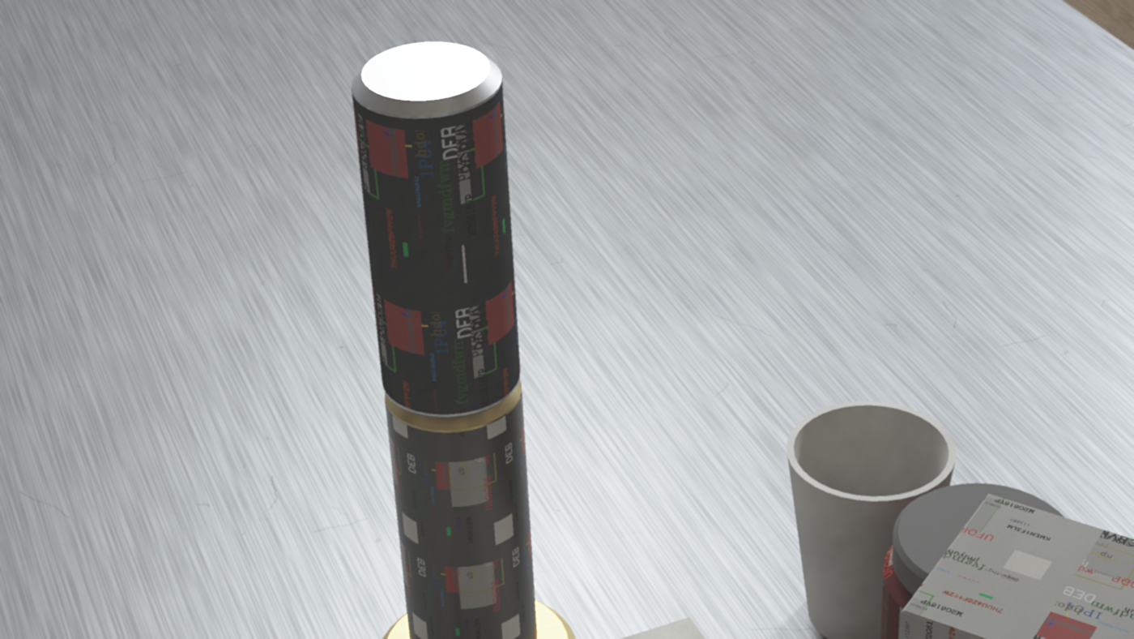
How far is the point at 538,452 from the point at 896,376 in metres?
0.19

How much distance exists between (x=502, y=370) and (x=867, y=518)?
0.18 metres

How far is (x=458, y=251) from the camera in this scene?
792 millimetres

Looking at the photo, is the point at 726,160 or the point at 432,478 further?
the point at 726,160

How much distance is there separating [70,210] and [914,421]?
58.3cm

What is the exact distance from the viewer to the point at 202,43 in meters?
1.51

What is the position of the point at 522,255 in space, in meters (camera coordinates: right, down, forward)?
(-0.025, -0.036, 1.259)

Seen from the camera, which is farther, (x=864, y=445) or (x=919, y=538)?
(x=864, y=445)

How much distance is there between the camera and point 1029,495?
35.11 inches

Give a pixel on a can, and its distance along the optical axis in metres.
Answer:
(464, 522), 0.860 metres

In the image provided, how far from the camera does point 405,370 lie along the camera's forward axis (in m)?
0.82

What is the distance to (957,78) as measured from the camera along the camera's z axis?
1421 mm

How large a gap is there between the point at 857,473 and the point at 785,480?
93 mm

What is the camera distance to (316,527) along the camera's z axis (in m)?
1.06

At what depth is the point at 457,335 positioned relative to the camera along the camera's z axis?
81.1cm

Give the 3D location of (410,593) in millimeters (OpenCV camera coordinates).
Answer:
(-63, 110, 896)

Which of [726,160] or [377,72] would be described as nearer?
[377,72]

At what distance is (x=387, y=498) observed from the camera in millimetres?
1075
